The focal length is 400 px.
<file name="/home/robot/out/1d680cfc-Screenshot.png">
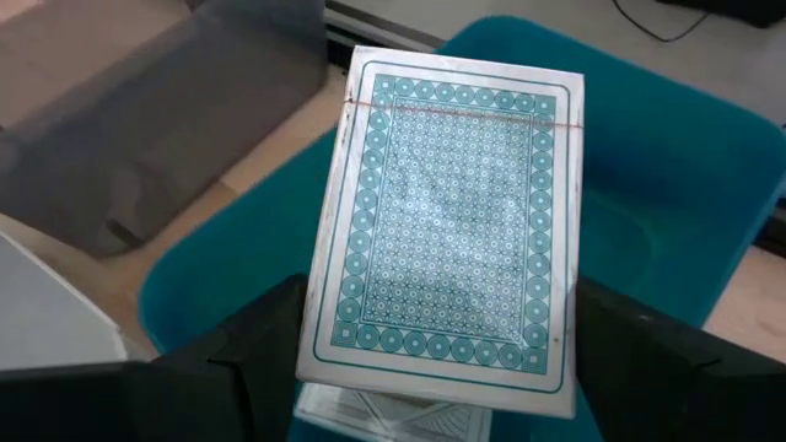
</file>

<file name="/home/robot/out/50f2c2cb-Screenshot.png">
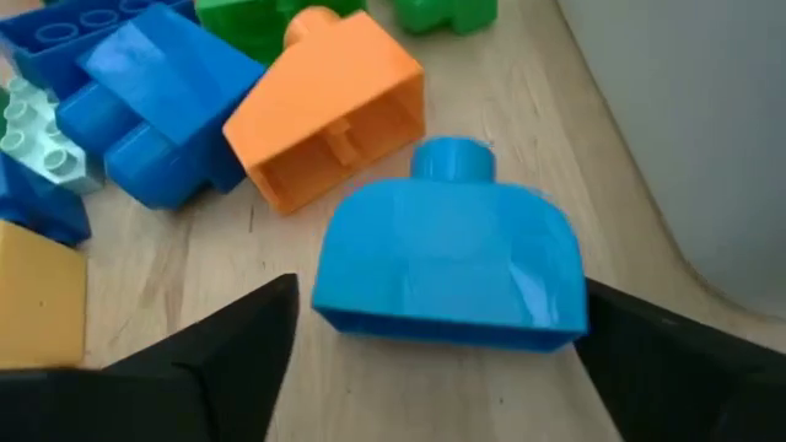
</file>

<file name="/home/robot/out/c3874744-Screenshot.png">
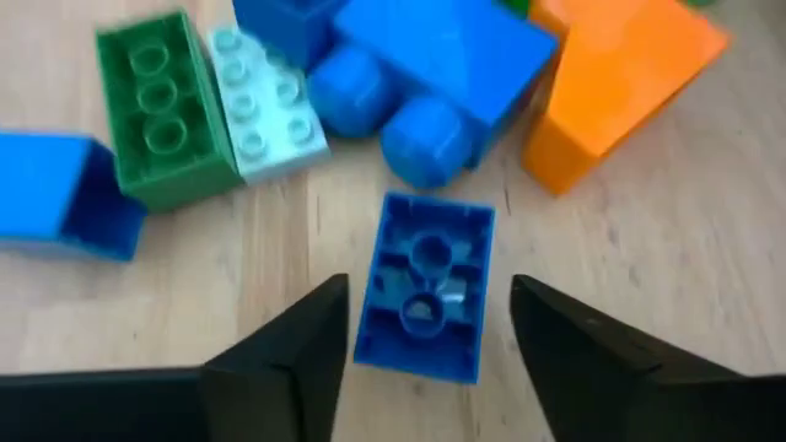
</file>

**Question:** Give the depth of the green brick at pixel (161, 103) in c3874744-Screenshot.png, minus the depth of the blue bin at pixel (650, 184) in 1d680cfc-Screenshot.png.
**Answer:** -36 mm

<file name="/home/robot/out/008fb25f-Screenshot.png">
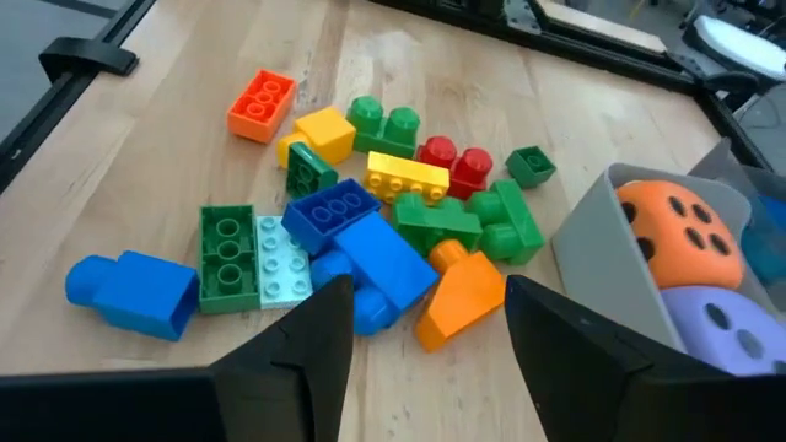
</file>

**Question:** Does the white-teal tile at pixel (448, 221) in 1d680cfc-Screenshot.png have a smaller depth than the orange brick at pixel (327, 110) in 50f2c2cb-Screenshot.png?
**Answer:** Yes

